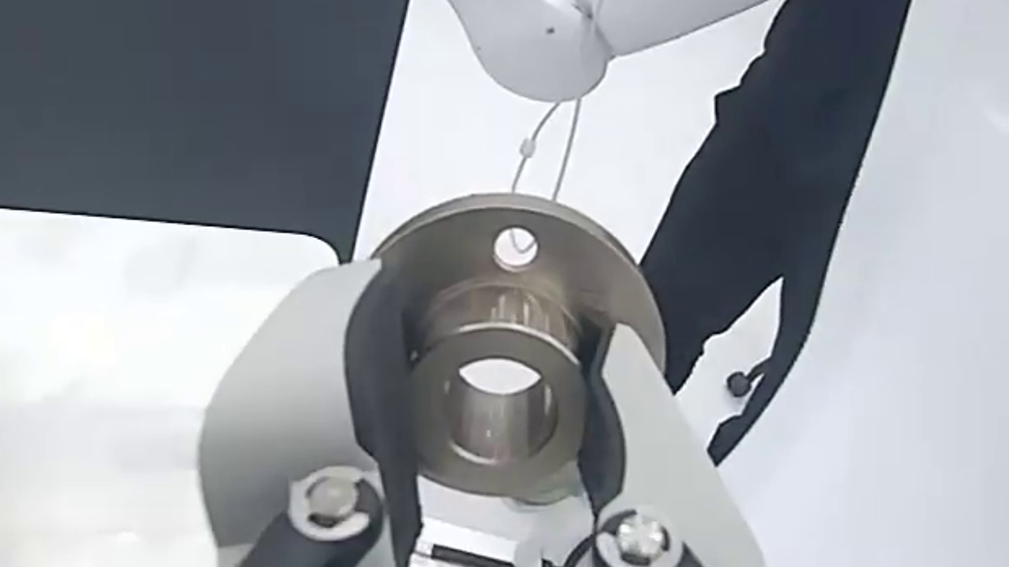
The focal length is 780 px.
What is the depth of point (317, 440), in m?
0.093
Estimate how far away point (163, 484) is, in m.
0.480
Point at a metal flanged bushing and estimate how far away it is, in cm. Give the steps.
Location: (507, 287)
Edges: (501, 195), (559, 493)
Size in the image = √((559 - 501)² + (493 - 195)²) = 304 px
Real size ≈ 5.1 cm
Depth = focal length · real size / size in the image = 780 · 5.1 / 304 = 13.1 cm
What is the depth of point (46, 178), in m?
1.209
